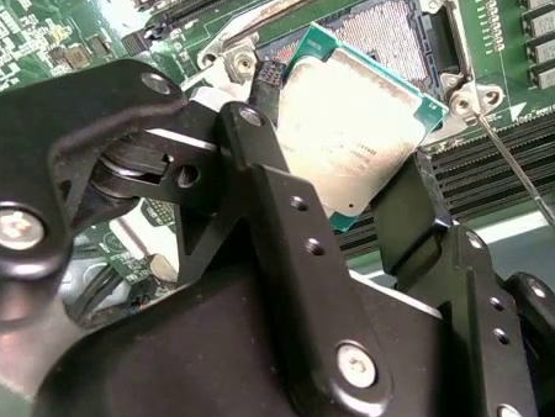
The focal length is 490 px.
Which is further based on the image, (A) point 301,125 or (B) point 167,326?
(A) point 301,125

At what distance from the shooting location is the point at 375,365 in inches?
2.66

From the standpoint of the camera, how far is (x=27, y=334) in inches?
2.56

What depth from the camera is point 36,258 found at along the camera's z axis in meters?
0.062

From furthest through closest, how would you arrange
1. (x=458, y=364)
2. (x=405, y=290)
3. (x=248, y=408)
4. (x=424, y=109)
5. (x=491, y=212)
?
(x=491, y=212)
(x=424, y=109)
(x=405, y=290)
(x=458, y=364)
(x=248, y=408)

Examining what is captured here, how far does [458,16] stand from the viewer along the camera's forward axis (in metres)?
0.170

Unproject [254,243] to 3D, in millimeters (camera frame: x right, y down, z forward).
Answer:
(-4, 6, 89)

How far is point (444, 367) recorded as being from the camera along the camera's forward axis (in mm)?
84

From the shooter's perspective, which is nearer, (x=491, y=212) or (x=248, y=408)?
(x=248, y=408)

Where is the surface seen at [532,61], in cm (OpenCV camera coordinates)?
(9.6, -5.6, 18.1)

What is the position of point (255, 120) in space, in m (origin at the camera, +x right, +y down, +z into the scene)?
(-0.005, -0.021, 0.118)

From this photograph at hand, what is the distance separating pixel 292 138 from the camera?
0.494 feet

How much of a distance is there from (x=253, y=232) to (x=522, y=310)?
73 millimetres

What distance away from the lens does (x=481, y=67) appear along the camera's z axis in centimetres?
18.6

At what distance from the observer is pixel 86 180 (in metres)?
0.096

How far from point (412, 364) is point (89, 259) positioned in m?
0.227

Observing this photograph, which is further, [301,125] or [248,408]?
[301,125]

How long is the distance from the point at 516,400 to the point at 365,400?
0.100 ft

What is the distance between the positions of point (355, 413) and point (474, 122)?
163mm

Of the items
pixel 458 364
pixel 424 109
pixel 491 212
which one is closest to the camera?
pixel 458 364

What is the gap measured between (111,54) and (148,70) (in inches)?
3.51

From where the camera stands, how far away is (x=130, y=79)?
0.344ft

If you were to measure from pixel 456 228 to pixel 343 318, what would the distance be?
0.219 ft
